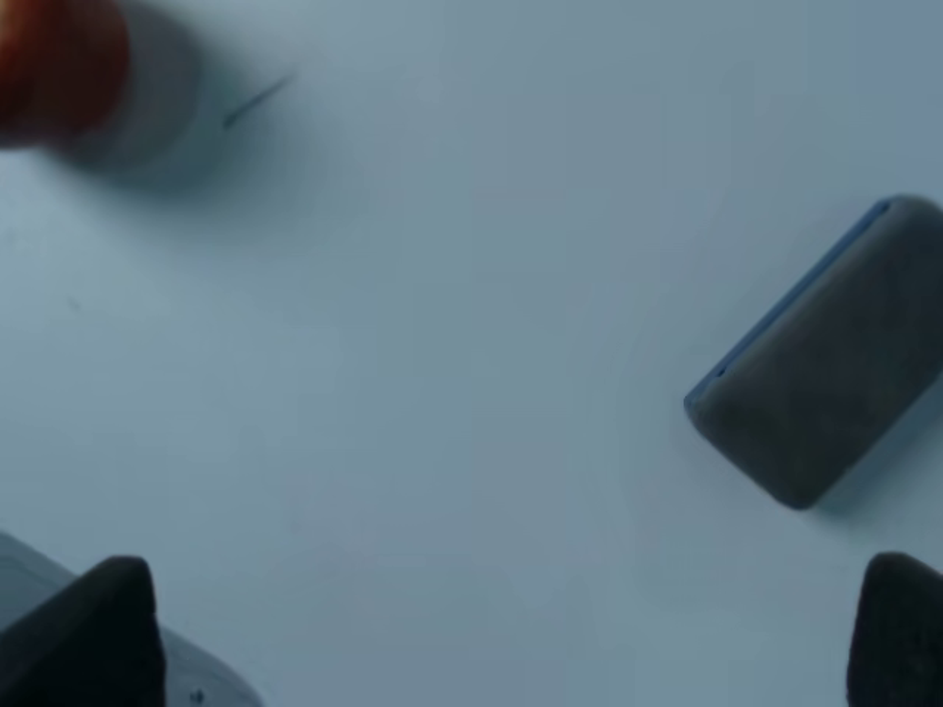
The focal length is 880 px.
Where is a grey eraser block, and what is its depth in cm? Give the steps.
Location: (797, 404)
Edges: (789, 291), (907, 407)
Span in the image = sqrt((907 - 789)**2 + (407 - 291)**2) = 165 px
True span ~ 5.6 cm
Depth = focal length * true span / span in the image = 880 * 5.6 / 165 = 29.9 cm
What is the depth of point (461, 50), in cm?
32.9
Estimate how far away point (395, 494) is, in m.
0.350
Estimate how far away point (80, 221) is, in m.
0.345
